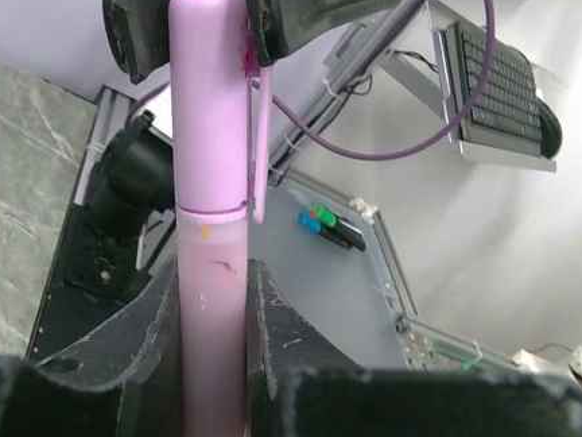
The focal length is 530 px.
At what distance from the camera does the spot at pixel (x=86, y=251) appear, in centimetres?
Around 52.9 centimetres.
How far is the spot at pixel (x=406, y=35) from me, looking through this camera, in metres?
I'd say 0.760 metres.
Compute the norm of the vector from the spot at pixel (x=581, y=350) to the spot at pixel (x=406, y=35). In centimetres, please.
Best guess: 56.3 centimetres.
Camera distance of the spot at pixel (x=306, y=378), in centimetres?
Around 3.6 centimetres.
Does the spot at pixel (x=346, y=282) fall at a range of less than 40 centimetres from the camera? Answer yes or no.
no
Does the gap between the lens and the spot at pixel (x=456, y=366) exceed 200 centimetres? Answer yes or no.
no
